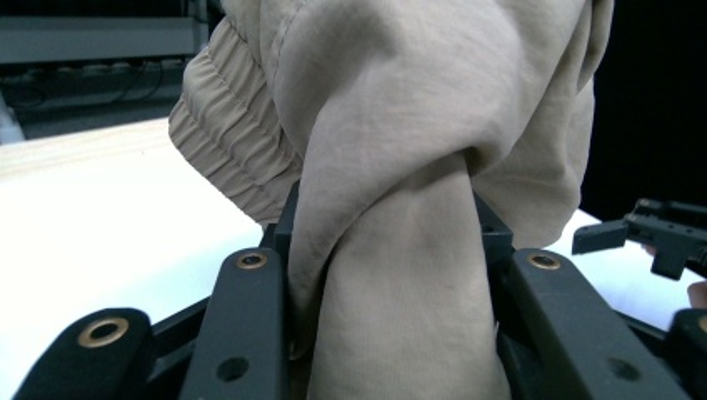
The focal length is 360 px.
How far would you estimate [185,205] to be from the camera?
0.322 meters

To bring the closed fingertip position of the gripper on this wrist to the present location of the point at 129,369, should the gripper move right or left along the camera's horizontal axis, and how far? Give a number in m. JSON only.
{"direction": "left", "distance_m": 0.043}

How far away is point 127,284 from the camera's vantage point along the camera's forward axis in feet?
0.824

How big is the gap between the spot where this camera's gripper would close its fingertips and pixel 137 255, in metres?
0.239

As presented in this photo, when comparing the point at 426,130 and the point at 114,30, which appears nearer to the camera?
the point at 426,130

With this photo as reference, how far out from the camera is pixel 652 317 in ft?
1.114

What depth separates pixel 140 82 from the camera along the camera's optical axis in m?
1.801

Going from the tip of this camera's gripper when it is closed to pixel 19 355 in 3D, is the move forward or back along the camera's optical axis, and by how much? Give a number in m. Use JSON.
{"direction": "forward", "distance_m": 0.091}

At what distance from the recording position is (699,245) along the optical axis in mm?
249

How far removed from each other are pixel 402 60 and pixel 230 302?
0.173ft

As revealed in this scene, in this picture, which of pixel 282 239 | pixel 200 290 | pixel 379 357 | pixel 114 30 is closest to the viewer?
pixel 379 357

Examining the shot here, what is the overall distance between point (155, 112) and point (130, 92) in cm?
22.0

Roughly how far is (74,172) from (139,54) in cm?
144.0

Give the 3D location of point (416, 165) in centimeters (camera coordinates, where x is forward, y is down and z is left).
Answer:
(6.5, -0.6, -1.1)

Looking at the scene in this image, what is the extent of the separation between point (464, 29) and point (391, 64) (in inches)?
0.65

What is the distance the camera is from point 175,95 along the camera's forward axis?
1771mm

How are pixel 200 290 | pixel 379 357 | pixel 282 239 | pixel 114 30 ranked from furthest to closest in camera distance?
pixel 114 30 > pixel 200 290 > pixel 282 239 > pixel 379 357

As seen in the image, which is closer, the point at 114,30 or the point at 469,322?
the point at 469,322

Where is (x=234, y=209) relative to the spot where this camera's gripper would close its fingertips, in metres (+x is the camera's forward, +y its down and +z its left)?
(0.221, 0.006, 0.120)

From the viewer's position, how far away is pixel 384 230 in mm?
69

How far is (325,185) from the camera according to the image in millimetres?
69

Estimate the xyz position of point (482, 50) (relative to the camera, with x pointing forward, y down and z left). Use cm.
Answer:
(6.9, -2.9, -2.5)

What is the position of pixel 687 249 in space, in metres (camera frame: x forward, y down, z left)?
(0.253, 0.034, -0.235)

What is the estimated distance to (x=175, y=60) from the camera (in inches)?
80.25

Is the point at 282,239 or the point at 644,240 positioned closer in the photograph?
the point at 282,239

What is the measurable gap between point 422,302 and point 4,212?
350mm

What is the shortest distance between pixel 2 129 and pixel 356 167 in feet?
5.684
